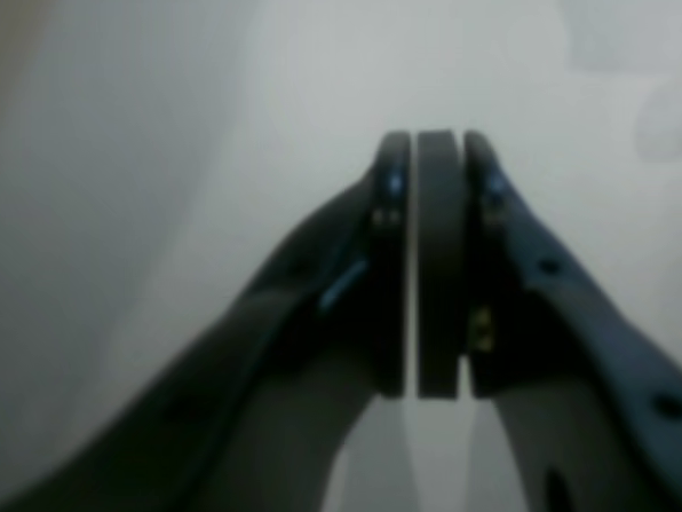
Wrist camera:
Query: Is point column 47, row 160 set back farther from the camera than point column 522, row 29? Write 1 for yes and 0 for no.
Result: 1
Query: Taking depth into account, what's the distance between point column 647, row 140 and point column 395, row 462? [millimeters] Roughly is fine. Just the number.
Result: 117
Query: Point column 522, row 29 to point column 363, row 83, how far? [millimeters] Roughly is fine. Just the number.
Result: 50
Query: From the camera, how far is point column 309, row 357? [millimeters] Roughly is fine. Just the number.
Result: 80
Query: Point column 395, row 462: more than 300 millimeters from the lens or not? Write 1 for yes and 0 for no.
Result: 0
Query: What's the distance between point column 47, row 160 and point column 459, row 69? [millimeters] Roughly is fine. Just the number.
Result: 135
